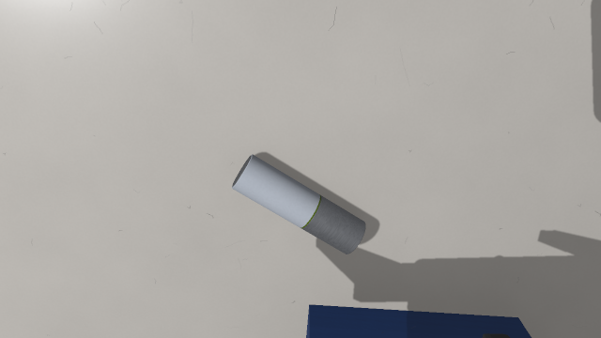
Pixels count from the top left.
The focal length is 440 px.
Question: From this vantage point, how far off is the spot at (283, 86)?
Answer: 6.1 inches.

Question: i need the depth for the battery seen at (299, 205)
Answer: 6.1 inches.

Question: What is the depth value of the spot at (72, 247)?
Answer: 7.1 inches.

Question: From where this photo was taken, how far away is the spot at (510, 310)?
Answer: 7.4 inches.

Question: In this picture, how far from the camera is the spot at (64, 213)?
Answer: 6.8 inches.

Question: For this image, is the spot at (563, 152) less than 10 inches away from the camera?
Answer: Yep.

